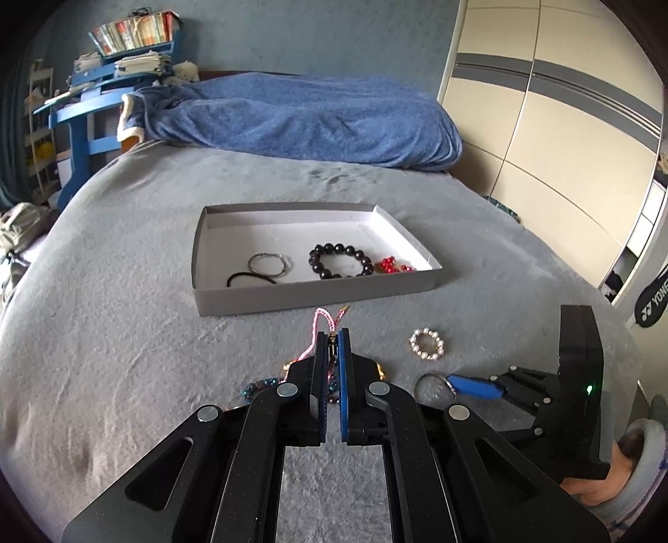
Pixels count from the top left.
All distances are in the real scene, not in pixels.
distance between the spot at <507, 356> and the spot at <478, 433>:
0.274 m
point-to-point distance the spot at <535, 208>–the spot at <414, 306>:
1.317 m
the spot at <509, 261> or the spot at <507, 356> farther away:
the spot at <509, 261>
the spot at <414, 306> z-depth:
0.299 m
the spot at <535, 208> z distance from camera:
1.049 m
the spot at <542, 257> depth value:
0.526 m
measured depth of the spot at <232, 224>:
0.360 m
